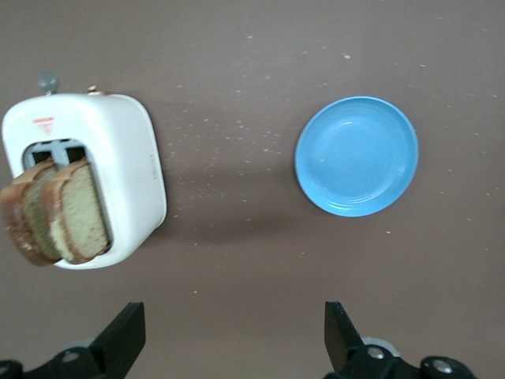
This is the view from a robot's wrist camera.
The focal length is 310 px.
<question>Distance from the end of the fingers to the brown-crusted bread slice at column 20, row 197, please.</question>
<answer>270 millimeters</answer>
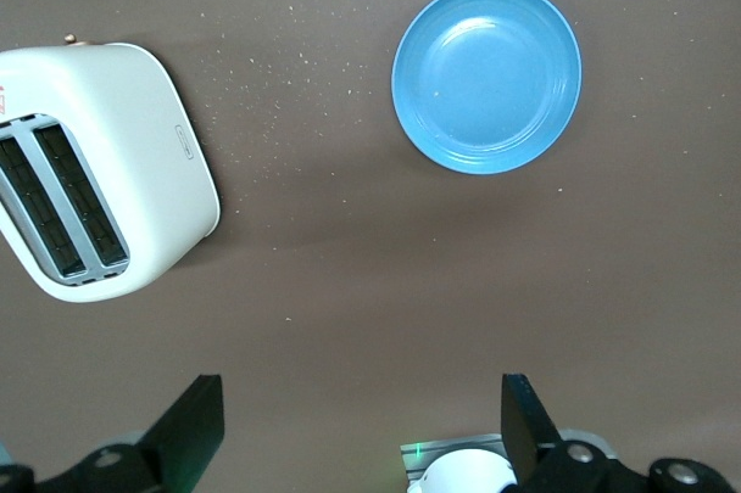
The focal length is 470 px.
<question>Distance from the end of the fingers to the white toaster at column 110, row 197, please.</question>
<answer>329 millimeters</answer>
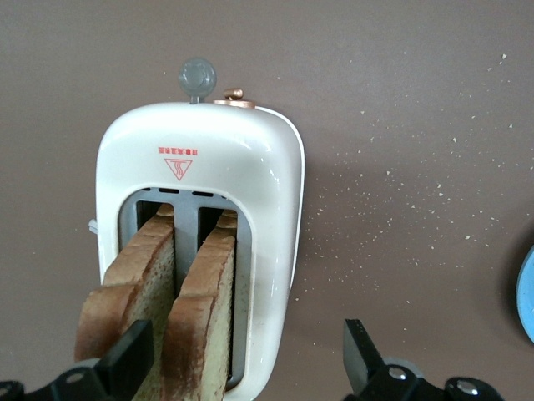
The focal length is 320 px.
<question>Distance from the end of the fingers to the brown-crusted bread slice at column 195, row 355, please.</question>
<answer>33 millimeters</answer>
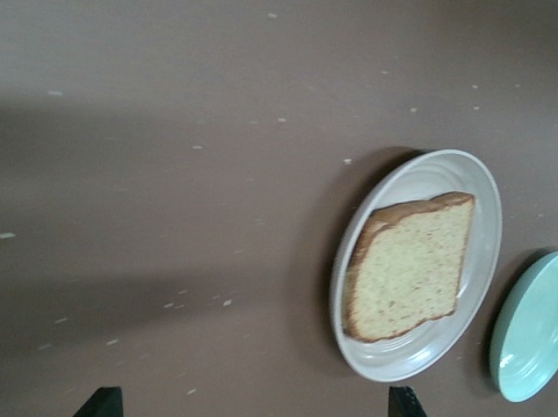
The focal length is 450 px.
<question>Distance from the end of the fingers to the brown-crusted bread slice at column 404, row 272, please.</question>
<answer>220 millimeters</answer>
